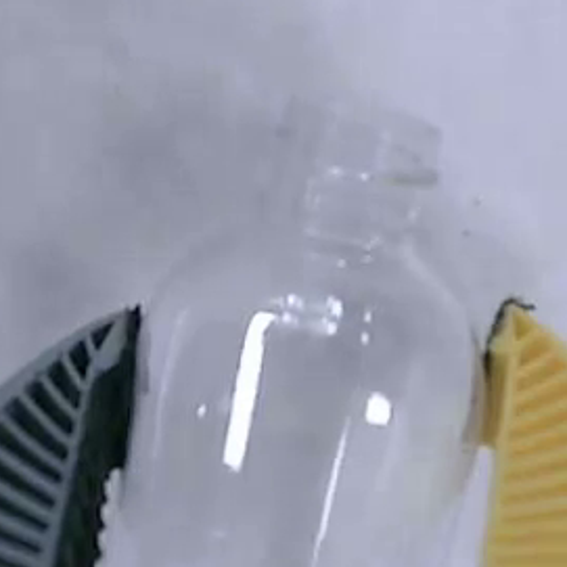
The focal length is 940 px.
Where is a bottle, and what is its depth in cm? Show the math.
Position in the image: (304, 440)
Opposite edges: (142, 385), (476, 428)
Apparent size = √((476 - 142)² + (428 - 385)²) = 337 px
Real size ≈ 4.2 cm
Depth = focal length × real size / apparent size = 940 × 4.2 / 337 = 11.7 cm
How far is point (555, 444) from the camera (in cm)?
10.2
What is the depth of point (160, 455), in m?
0.117
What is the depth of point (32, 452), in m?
0.097
